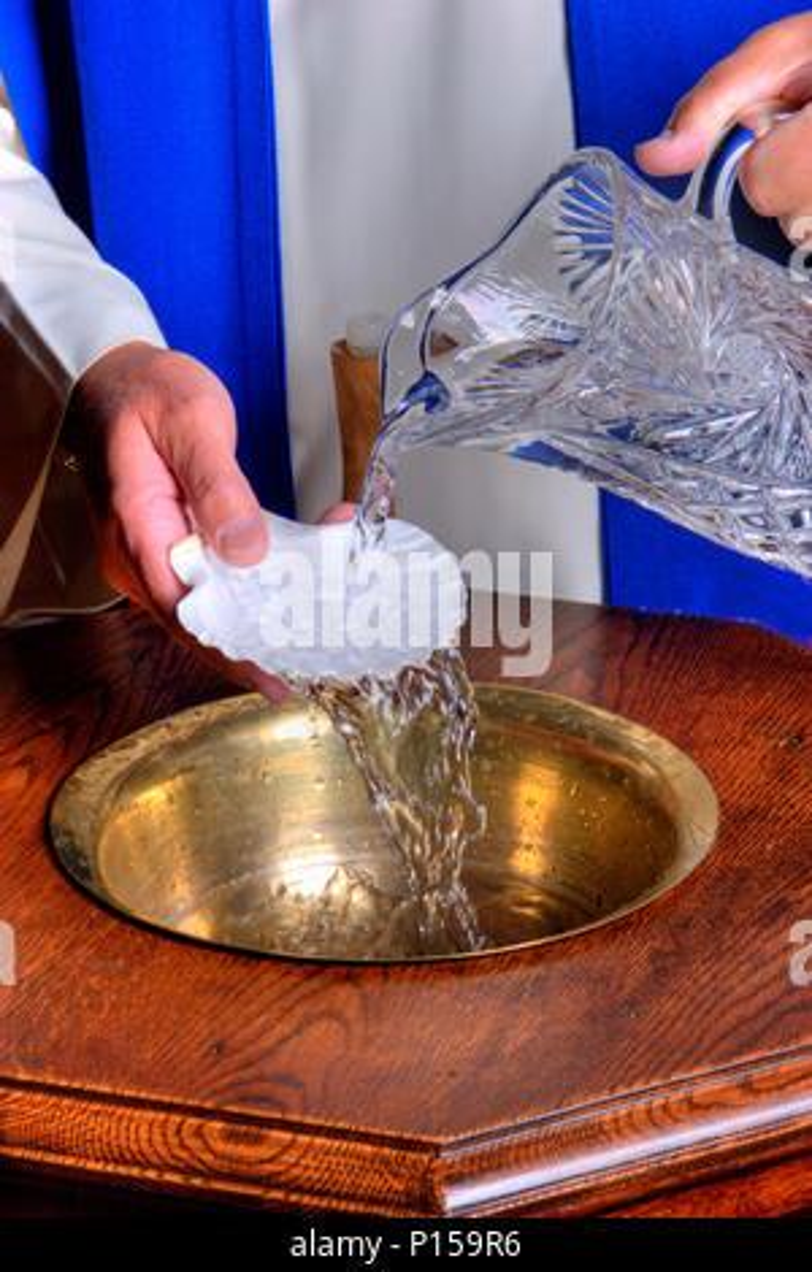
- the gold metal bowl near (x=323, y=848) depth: 105.6 cm
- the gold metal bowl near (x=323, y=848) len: 27.0 cm
